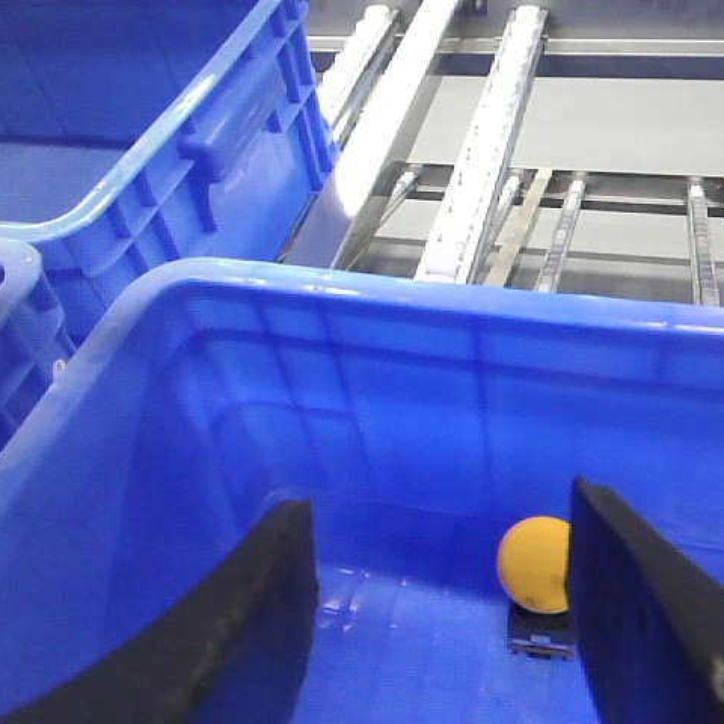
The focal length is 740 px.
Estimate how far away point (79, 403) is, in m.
0.264
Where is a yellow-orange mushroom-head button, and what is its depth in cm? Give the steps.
Position in the image: (531, 554)
Endpoints: (532, 611), (534, 518)
Apparent span = √((534 − 532)² + (611 − 518)²) = 93 px
True span ≈ 3.5 cm
Distance = focal length × true span / apparent span = 740 × 3.5 / 93 = 27.8 cm
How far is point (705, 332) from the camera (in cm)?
25.0
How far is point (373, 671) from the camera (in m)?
0.339
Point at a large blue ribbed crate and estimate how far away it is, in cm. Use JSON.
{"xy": [213, 169], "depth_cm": 41.4}
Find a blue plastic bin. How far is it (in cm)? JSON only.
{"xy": [435, 415], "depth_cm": 32.3}
